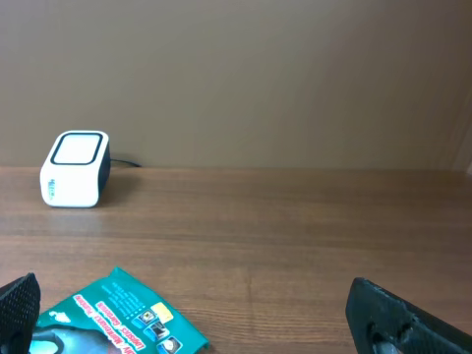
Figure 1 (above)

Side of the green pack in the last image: left.
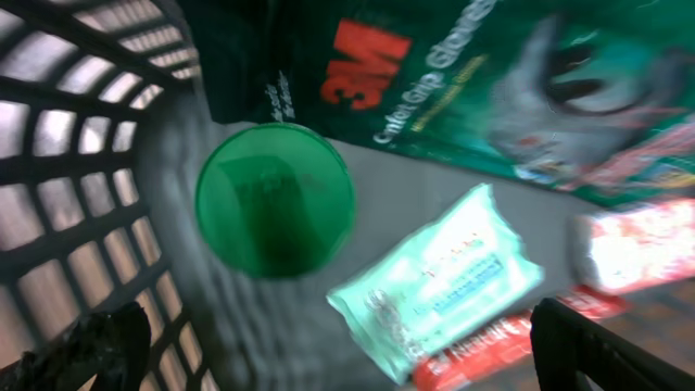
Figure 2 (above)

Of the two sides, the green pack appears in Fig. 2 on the right.
